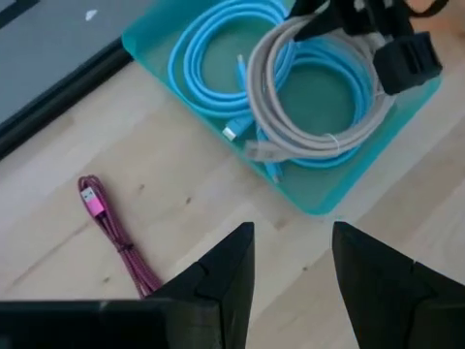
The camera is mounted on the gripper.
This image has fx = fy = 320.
Prompt: Give the along-axis distance from the fingertip plane to the translucent green tray at pixel 315,93. (Unit: metres)
Response: 0.265

Prompt: Relative to my gripper, is the translucent green tray at pixel 315,93 on the left or the right?
Response: right

Prompt: Identify whether the end effector should move up or down in the wrist image to point at the translucent green tray at pixel 315,93.
Response: up

